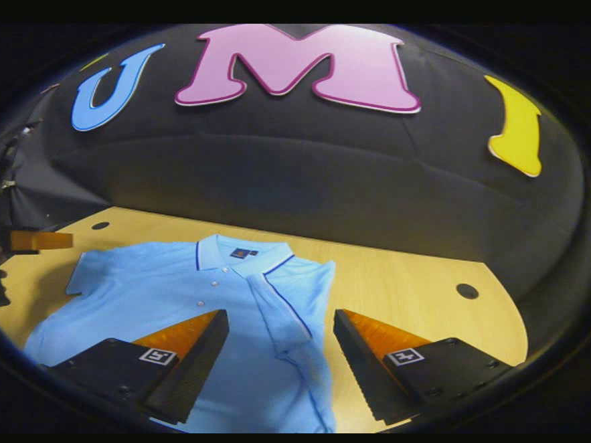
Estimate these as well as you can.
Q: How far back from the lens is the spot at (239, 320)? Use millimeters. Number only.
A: 209
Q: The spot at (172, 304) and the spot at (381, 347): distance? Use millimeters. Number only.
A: 250
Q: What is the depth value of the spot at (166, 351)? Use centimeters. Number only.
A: 6.0
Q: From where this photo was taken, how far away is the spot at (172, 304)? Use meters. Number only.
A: 0.206
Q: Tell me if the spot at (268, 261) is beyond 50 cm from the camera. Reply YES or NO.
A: NO
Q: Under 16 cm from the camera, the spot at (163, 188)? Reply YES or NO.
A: NO
